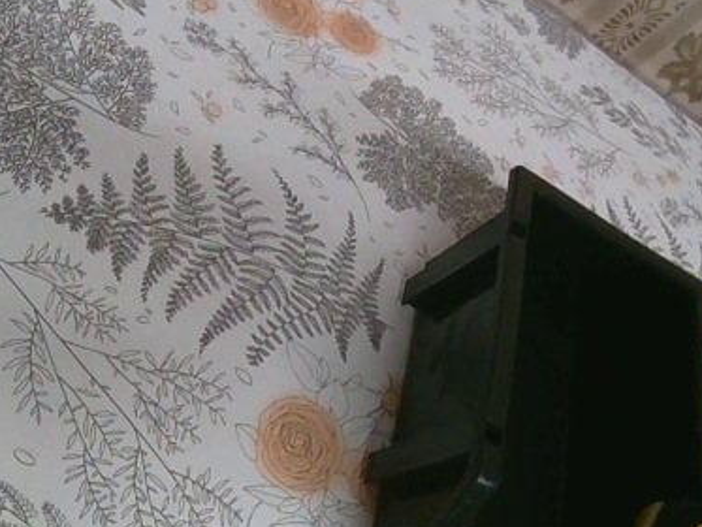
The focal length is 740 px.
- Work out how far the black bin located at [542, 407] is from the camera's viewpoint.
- The depth is 37.3 cm.
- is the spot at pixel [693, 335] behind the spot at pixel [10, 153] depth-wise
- yep
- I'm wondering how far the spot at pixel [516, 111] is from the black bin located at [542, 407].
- I'd say 19.5 cm.
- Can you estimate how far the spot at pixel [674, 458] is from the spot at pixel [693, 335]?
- My estimate is 6.0 cm.
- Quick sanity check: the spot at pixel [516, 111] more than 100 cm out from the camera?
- nope
